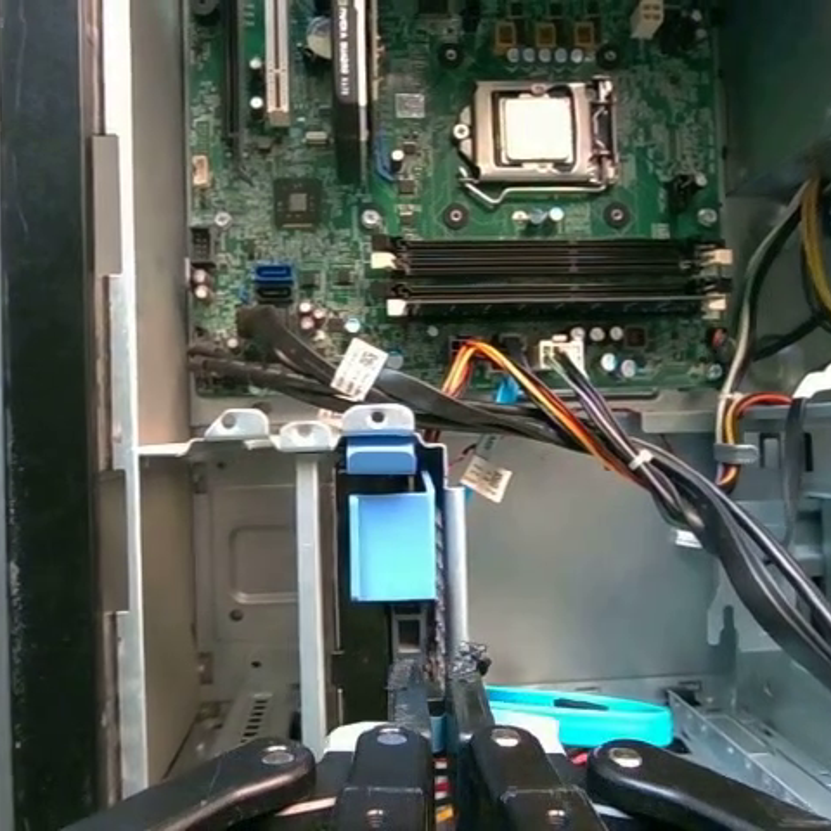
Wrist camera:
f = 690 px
Query: The processor socket — how wide is it in reality?
Result: 0.048 m.
Query: Please, the length of the processor socket?
Result: 0.073 m.
Query: What's the z-distance of the processor socket from the camera?
Result: 0.307 m.
